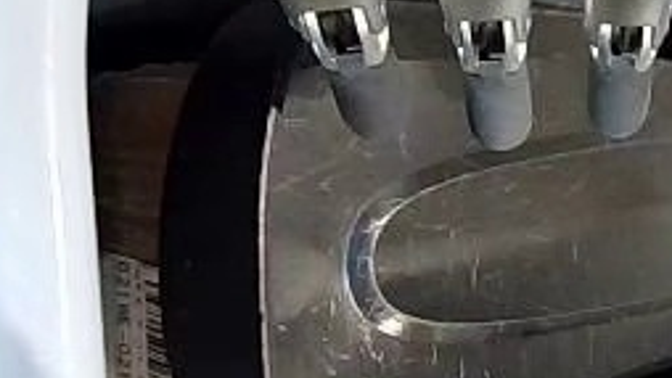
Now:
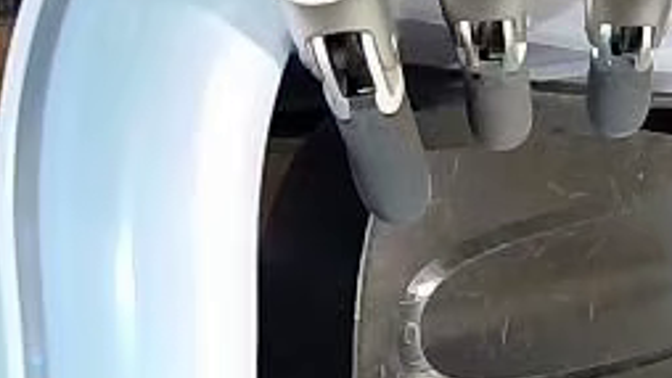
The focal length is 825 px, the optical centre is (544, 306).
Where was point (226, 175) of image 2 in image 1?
[28, 5]
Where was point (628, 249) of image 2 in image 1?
[615, 189]
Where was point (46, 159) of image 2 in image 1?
out of view
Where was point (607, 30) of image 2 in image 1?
on the gripper
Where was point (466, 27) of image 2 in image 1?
on the gripper
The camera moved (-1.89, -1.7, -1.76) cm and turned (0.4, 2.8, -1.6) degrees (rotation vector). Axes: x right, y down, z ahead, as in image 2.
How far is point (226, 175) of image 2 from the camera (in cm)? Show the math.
Match in image 1: (28, 5)
Lens distortion: small
Corrected for the turn = (28, 5) rotated by (-0.4, -2.8, 1.6) degrees = (-20, -13)
Shift in x = -20 - 226 = -246 px
Pixels from centre = -20 - 544 = -564 px
Depth = (focal length * move right - pixels from centre * move ahead) / shift = (825 * (-1.89) - (-564) * (-1.76)) / (-246) = (-1559.25 - 992.64) / (-246) = -2551.89 / (-246) = 10.4 cm
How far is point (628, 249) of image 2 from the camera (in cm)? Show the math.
Match in image 1: (615, 189)
Lens distortion: small
Corrected for the turn = (615, 189) rotated by (-0.4, -2.8, 1.6) degrees = (578, 197)
Shift in y = 197 - 249 = -52 px
Pixels from centre = 197 - 306 = -109 px
Depth = (focal length * move down - pixels from centre * move ahead) / shift = (825 * (-1.7) - (-109) * (-1.76)) / (-52) = (-1402.5 - 191.84) / (-52) = -1594.34 / (-52) = 30.7 cm
